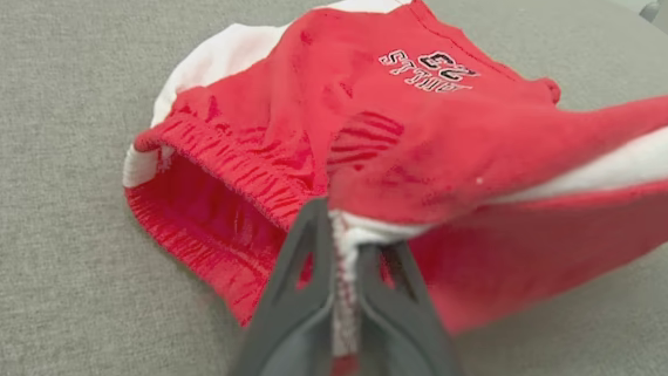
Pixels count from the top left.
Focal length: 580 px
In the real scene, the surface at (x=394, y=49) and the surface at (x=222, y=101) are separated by 14 centimetres, point to point.
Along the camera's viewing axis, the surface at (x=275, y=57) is 29 centimetres out.
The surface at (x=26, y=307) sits 20 centimetres from the camera.
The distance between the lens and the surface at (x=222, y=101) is 25 centimetres.
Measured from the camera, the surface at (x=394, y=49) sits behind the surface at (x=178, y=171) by 12 centimetres.
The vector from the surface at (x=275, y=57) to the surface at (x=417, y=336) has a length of 23 centimetres.
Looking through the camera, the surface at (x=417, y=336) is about 7 centimetres away.
